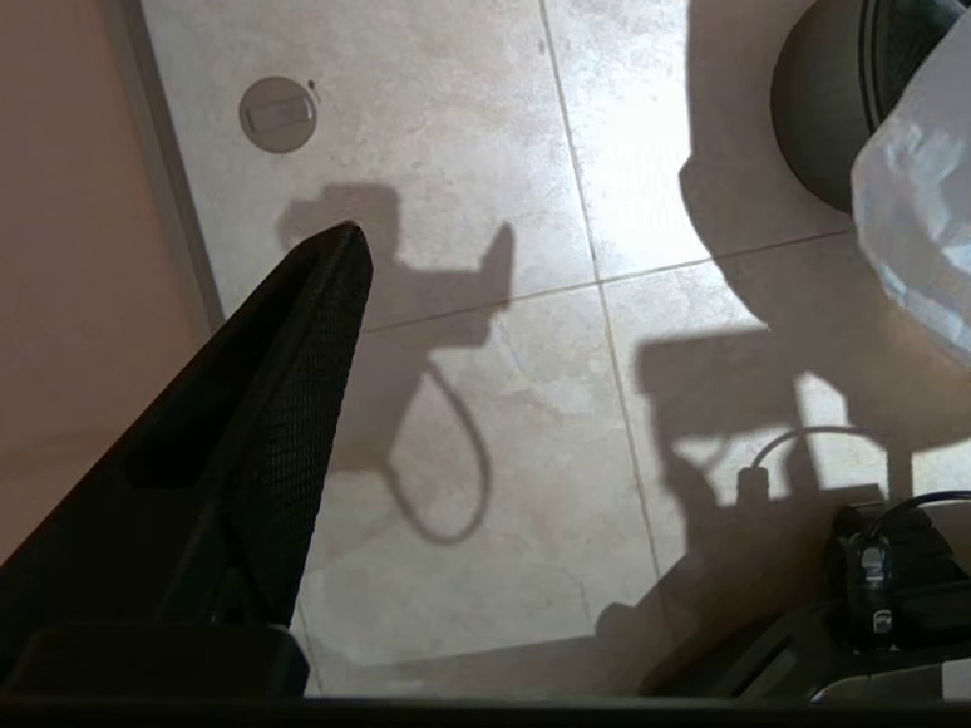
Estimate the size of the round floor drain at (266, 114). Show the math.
True size ≈ 6.1 cm
Opposite edges: (238, 114), (318, 114)
Size in the image = 318 - 238 = 80 px
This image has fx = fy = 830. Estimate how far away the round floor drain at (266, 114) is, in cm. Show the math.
Distance from the camera = focal length * true size / size in the image = 830 * 6.1 / 80 = 63.3 cm
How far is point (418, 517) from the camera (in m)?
0.695
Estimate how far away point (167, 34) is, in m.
0.630
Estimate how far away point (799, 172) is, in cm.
67.2
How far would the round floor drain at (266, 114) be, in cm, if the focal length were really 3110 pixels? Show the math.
Distance from the camera = focal length * true size / size in the image = 3110 * 6.1 / 80 = 237.1 cm
